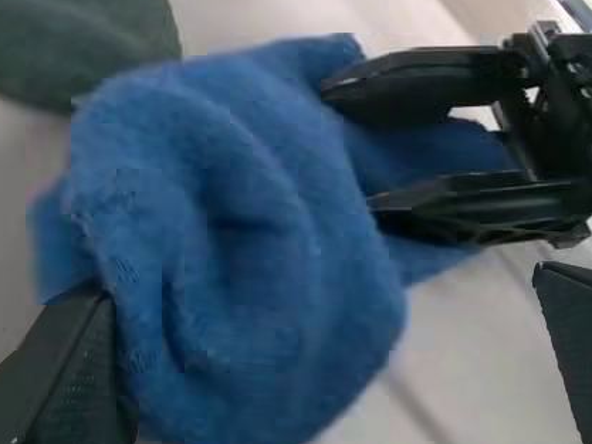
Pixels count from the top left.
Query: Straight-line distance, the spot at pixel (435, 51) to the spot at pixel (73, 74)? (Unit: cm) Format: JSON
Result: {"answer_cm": 11.3}
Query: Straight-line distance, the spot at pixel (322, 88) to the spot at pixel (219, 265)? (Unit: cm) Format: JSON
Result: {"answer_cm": 9.9}
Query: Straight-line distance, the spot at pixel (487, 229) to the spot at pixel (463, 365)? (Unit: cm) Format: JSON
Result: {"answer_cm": 4.0}
